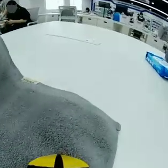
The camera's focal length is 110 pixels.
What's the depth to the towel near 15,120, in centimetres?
Around 12.3 centimetres.

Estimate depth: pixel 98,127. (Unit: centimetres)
Around 13.4 centimetres.

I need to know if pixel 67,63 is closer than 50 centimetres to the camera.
Yes.

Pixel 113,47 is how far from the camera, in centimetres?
Around 48.3 centimetres.

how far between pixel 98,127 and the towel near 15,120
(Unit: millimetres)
Around 112 millimetres.

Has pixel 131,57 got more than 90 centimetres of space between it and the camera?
No.

